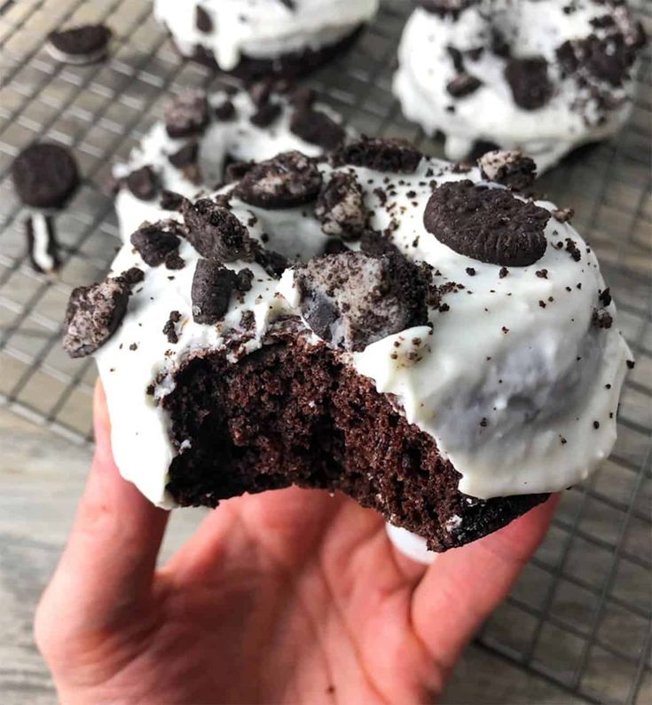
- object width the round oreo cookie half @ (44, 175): 26 millimeters
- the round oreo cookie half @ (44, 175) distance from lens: 507 millimeters
